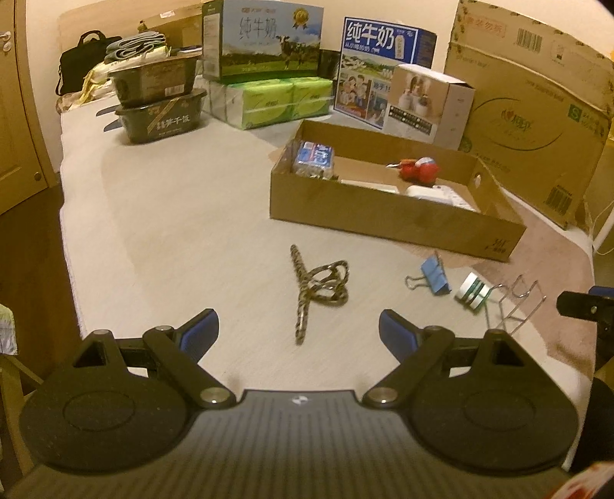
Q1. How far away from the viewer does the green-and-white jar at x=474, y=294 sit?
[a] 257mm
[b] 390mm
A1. a

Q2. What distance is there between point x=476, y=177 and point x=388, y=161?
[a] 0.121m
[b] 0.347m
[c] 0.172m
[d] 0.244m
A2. c

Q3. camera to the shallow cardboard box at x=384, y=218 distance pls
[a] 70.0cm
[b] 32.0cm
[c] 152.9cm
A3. b

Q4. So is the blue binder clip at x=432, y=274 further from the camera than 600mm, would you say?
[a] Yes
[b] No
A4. b

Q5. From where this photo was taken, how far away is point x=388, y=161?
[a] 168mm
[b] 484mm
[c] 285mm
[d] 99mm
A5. b

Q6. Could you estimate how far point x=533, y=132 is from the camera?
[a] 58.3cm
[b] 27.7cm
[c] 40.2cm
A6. c

